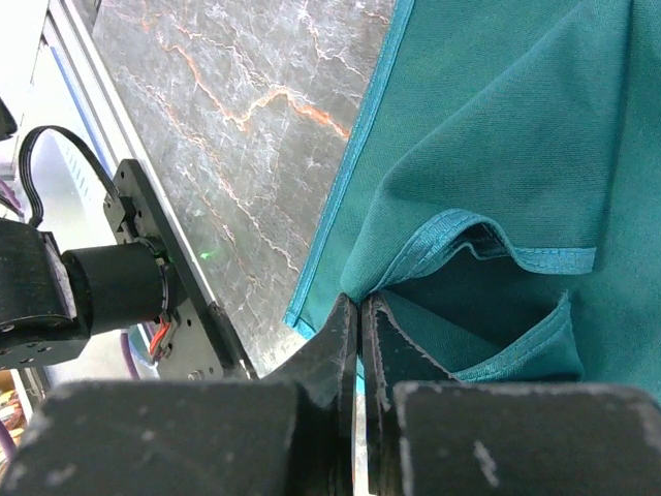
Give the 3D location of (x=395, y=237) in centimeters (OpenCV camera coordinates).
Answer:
(1.9, -0.3, 13.0)

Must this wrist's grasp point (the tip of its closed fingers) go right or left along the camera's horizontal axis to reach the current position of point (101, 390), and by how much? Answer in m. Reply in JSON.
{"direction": "left", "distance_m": 0.028}

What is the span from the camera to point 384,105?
211mm

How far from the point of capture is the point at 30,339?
26.5 centimetres

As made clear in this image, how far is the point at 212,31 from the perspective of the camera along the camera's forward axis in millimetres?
295

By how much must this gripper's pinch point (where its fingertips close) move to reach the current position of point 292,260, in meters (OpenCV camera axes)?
(-0.032, -0.010, 0.120)

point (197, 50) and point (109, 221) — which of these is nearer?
point (197, 50)

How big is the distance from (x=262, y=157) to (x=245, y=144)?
1.9 cm

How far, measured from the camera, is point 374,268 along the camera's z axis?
0.134m

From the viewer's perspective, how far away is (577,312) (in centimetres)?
15.9

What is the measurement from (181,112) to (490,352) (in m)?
0.271

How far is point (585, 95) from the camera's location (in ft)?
0.478

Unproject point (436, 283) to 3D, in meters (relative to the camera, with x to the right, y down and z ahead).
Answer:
(0.041, 0.014, 0.170)

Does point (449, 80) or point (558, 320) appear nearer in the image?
point (558, 320)

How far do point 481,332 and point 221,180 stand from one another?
0.671 ft

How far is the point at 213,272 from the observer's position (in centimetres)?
32.9

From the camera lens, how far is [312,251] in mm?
256

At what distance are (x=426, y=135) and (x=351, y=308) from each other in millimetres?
108

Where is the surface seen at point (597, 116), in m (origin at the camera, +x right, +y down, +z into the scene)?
(0.092, -0.045, 0.146)

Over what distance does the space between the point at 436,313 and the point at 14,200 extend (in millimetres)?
623

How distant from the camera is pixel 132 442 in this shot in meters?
0.033

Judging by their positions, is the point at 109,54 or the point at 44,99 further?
the point at 44,99

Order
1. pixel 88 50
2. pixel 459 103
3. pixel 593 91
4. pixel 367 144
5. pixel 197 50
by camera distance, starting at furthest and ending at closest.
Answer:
pixel 88 50, pixel 197 50, pixel 367 144, pixel 459 103, pixel 593 91

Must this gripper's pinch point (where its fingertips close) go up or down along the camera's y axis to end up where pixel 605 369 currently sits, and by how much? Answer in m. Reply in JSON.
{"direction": "down", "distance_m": 0.028}

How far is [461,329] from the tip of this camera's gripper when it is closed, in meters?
0.053

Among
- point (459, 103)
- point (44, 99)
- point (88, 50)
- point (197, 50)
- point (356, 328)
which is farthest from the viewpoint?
point (44, 99)
